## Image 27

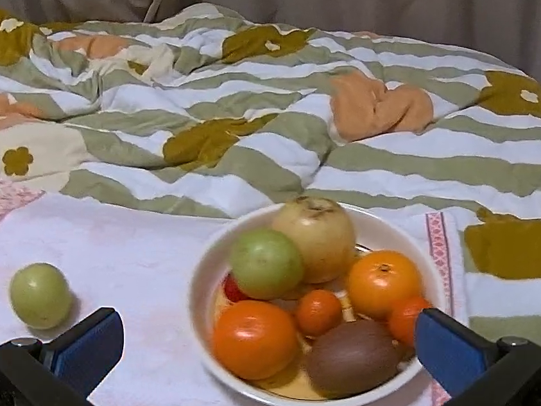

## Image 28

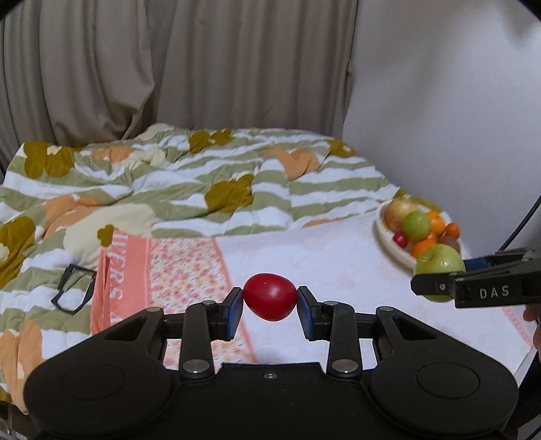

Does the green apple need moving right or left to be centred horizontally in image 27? Right.
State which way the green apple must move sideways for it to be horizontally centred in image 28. Left.
